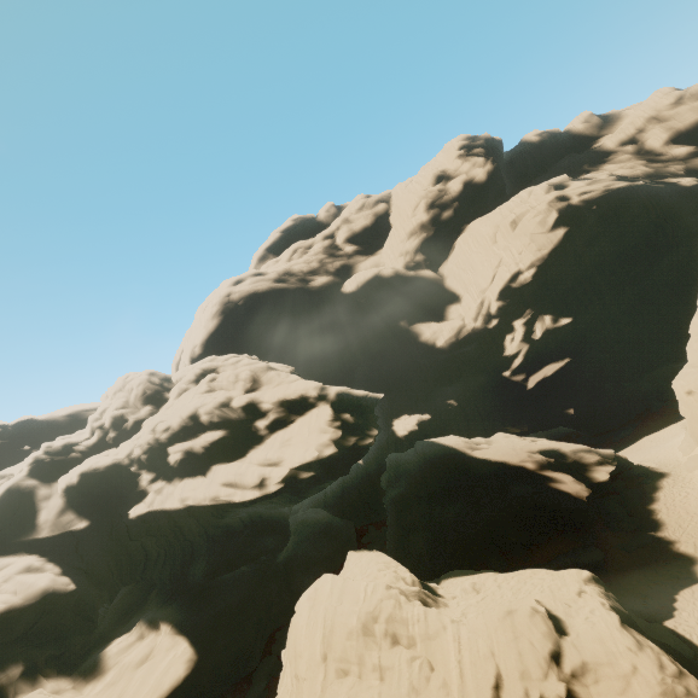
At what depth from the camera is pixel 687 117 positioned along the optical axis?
3089 inches

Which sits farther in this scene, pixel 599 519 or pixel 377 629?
pixel 599 519

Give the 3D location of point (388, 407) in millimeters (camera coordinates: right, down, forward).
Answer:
(6537, 10070, 65237)

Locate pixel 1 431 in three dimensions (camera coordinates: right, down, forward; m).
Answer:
(-54.46, 13.08, 58.17)

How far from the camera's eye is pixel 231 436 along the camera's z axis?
1247 inches

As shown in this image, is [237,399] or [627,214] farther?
[627,214]

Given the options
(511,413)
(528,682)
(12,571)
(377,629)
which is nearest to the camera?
(528,682)

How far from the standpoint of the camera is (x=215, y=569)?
94.6 feet

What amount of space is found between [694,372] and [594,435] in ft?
103

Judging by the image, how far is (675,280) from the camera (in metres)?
60.8

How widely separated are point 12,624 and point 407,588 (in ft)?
87.2

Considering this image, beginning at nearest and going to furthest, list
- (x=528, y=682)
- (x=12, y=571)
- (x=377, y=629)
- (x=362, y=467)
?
(x=528, y=682) → (x=377, y=629) → (x=12, y=571) → (x=362, y=467)

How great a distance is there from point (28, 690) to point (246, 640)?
40.7 ft

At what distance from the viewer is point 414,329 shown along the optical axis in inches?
2919

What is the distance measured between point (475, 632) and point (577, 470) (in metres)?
24.3

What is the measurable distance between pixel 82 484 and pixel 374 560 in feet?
92.0

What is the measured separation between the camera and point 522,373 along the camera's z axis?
204ft

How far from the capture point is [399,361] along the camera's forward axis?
2816 inches

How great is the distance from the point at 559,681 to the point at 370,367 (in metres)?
61.4

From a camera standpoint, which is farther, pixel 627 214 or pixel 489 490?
pixel 627 214

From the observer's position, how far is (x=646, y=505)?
1172 inches

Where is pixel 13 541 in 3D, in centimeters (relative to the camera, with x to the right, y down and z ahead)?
(-2758, 1589, 3020)

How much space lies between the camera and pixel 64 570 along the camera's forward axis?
28691 millimetres
